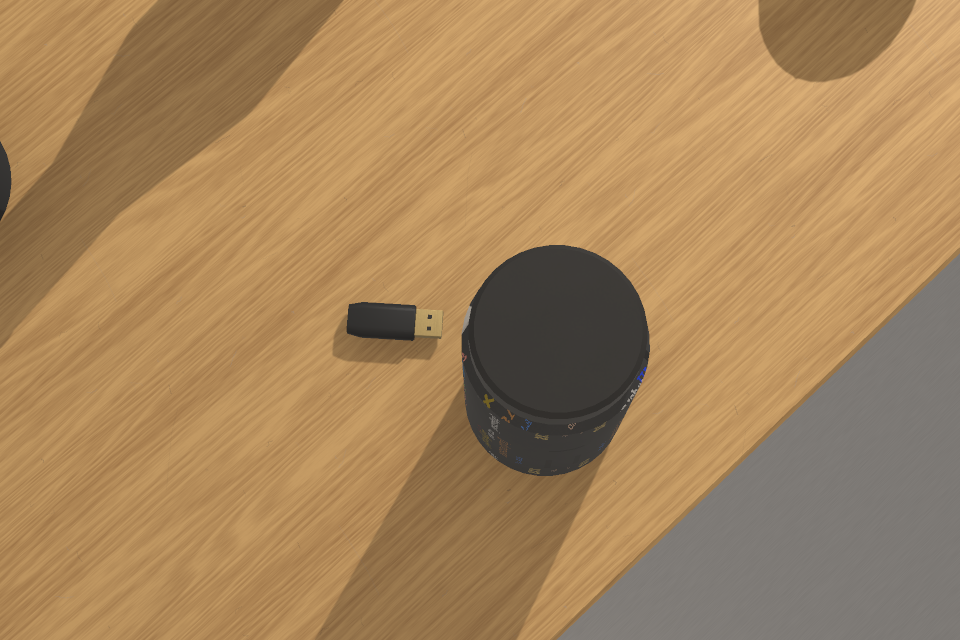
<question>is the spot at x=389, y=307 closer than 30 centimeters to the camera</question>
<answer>No.</answer>
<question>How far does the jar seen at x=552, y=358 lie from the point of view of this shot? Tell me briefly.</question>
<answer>Roughly 51.8 centimeters from the viewpoint.</answer>
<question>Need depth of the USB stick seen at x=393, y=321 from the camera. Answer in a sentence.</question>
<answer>It's about 64.6 centimeters away.</answer>
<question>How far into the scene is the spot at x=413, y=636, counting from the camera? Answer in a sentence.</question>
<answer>Its depth is about 62.2 centimeters.</answer>
